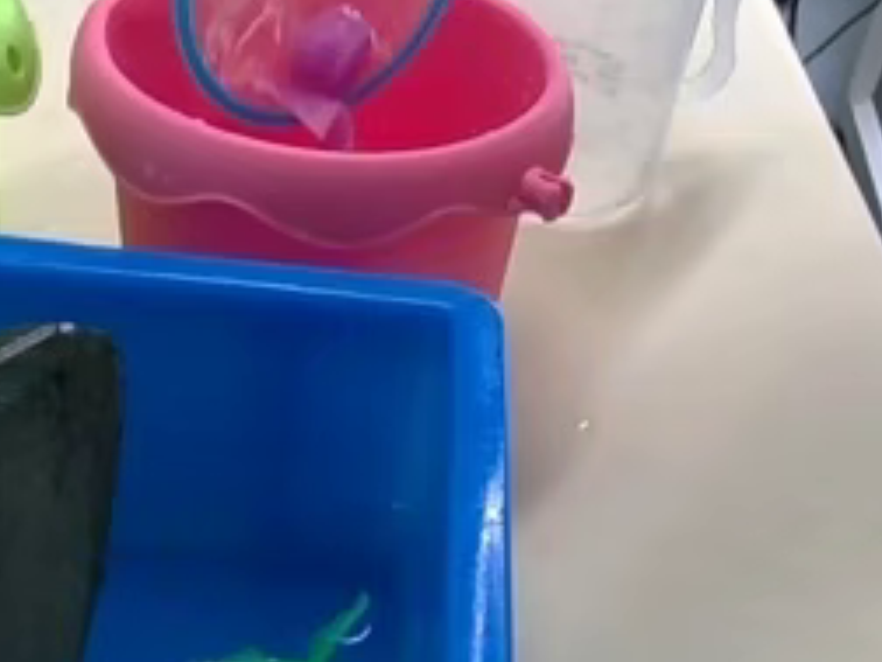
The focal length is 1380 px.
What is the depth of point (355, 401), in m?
0.27
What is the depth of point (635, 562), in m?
0.33
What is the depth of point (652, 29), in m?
0.41
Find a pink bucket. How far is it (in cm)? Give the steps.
Location: (446, 194)
Opposite edges: (79, 115), (568, 143)
Apparent size = √((568 - 79)² + (143 - 115)²) = 490 px
Physical size ≈ 10.2 cm
Distance = focal length × physical size / apparent size = 1380 × 10.2 / 490 = 28.7 cm
